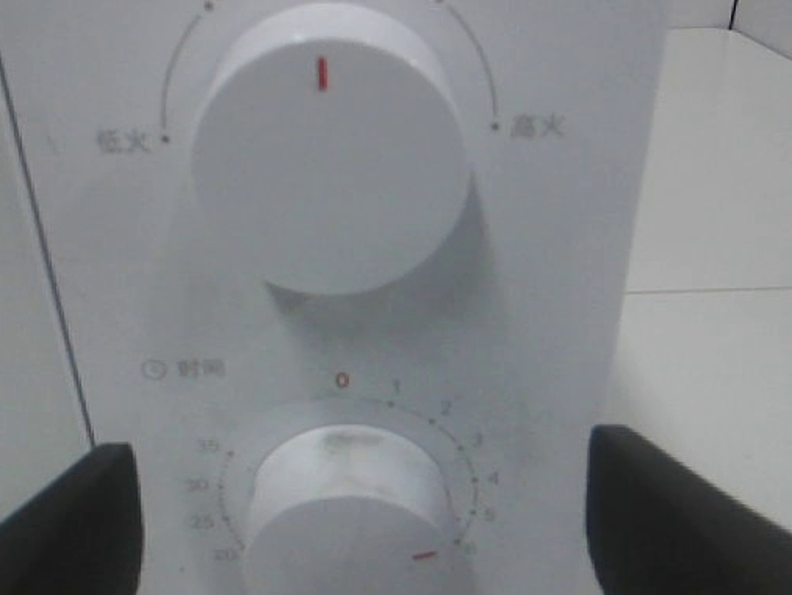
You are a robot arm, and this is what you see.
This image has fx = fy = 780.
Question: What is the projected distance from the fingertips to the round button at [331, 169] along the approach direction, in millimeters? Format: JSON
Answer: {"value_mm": 5}

